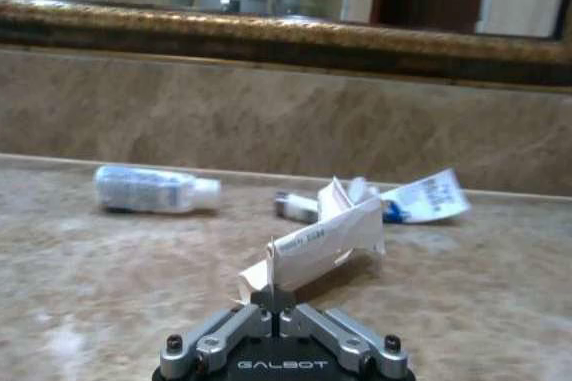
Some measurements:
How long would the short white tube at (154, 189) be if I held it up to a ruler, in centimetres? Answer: 13.6 centimetres.
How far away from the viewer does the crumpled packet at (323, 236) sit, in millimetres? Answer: 263 millimetres.
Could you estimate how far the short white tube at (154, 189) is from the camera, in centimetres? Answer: 36.1 centimetres.
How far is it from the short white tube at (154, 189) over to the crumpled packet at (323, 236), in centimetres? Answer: 19.6 centimetres.
